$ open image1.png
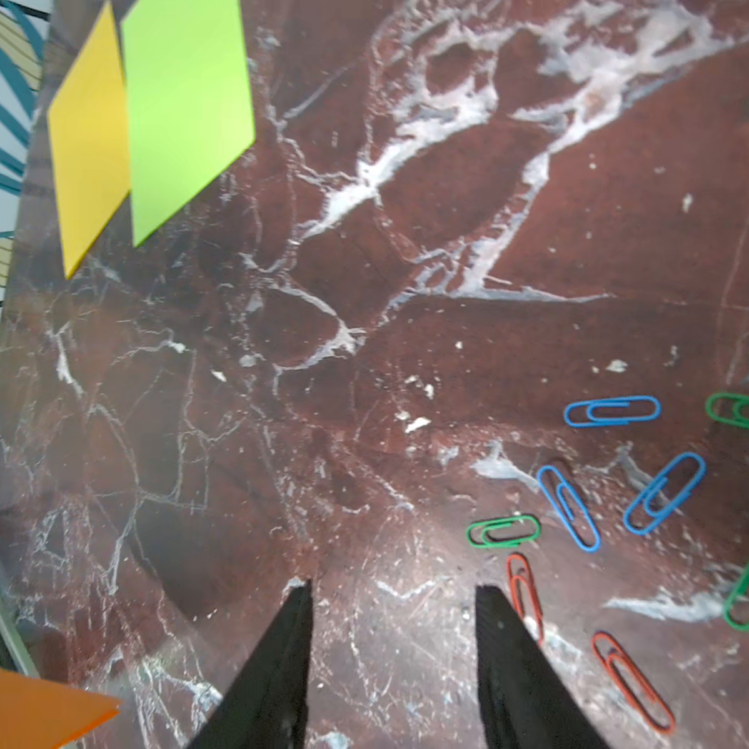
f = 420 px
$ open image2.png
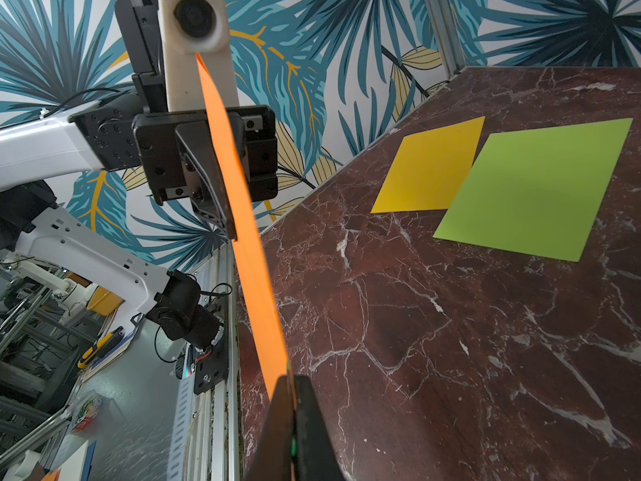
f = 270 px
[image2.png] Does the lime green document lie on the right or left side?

right

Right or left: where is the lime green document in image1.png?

left

